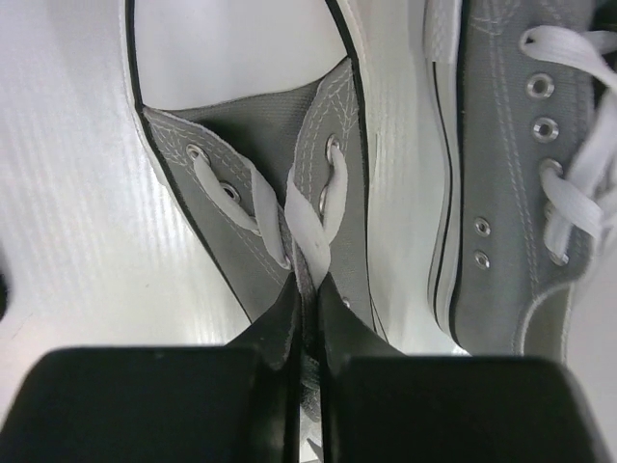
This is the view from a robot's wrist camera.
Q1. If I'm looking through this camera, how far away is the spot at column 286, row 443? Answer in a sentence.
A1. The spot at column 286, row 443 sits 0.066 m from the camera.

Q2. Checking: how far is the spot at column 78, row 385 from the spot at column 69, row 287? Answer in a sentence.
A2. The 3D distance between the spot at column 78, row 385 and the spot at column 69, row 287 comes to 0.191 m.

Q3. How far off is the spot at column 372, row 87 from whoever took this picture? Answer in a sentence.
A3. In this image, the depth of the spot at column 372, row 87 is roughly 0.181 m.

